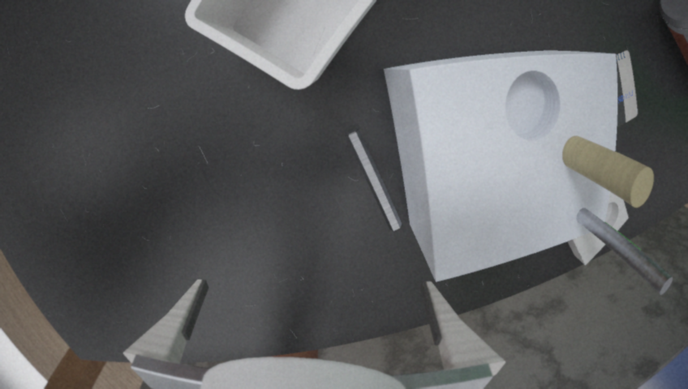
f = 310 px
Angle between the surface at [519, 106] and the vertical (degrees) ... 90
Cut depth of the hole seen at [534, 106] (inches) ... 0.5
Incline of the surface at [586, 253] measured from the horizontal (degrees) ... 1
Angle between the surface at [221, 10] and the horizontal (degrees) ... 90
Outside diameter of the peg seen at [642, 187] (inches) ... 0.6
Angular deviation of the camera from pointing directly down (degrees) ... 23
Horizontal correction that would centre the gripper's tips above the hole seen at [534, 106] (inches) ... 4.6
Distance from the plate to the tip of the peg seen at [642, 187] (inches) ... 1.7
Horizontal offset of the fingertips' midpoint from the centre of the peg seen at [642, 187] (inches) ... 5.1
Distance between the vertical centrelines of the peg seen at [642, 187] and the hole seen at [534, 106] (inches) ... 1.3
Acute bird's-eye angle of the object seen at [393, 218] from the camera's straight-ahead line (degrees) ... 21
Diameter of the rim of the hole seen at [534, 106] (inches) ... 1.2
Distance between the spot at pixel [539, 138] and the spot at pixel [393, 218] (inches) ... 3.7
